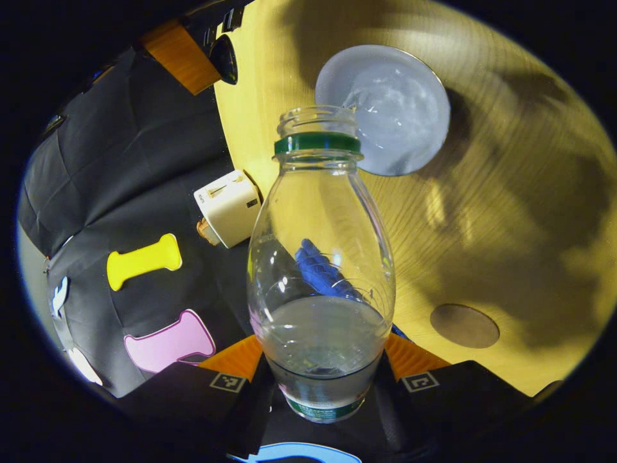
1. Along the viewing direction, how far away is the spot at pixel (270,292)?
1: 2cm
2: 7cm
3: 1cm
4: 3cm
2
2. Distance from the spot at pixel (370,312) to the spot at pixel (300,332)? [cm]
3cm.
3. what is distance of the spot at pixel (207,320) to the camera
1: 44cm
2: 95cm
1
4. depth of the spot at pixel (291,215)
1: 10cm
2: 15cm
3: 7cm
3
